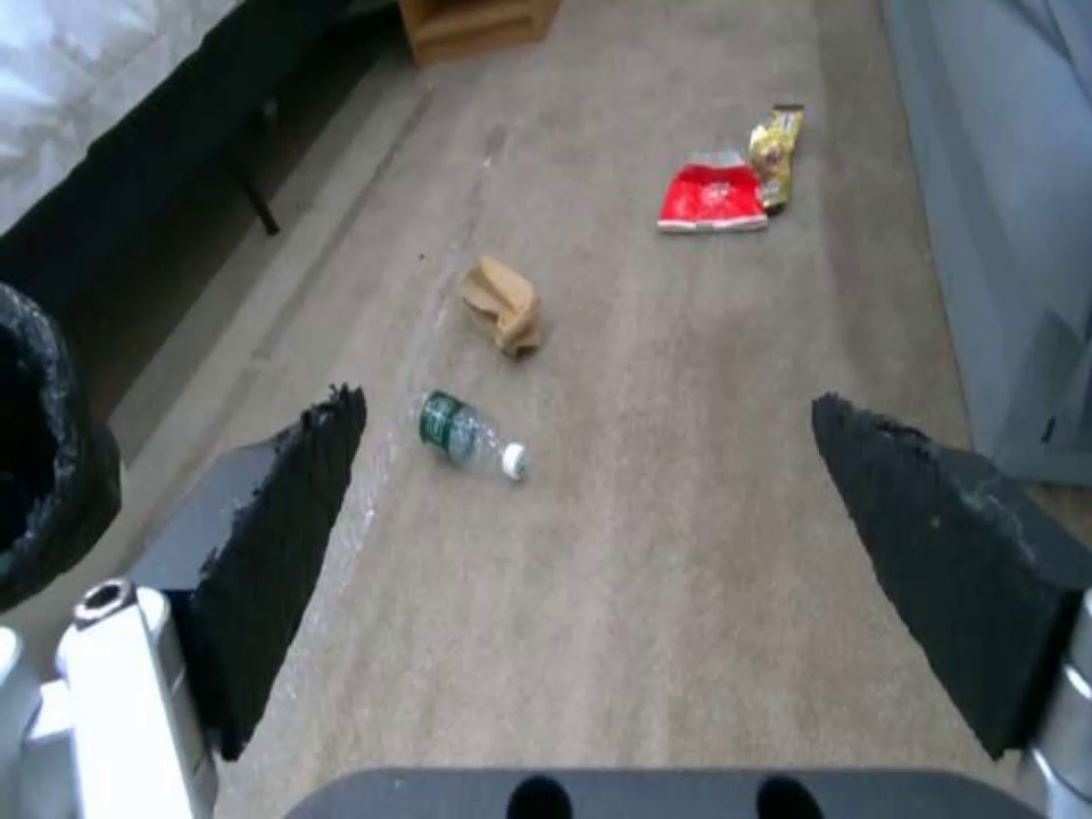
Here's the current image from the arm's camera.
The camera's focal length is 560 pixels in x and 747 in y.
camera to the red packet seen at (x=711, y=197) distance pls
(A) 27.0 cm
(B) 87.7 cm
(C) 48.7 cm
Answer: B
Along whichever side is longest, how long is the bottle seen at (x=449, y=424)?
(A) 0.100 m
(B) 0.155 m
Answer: B
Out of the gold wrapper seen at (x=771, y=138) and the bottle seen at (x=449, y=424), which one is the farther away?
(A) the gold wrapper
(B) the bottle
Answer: A
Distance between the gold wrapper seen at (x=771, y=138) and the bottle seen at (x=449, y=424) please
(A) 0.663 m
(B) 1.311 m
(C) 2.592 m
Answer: A
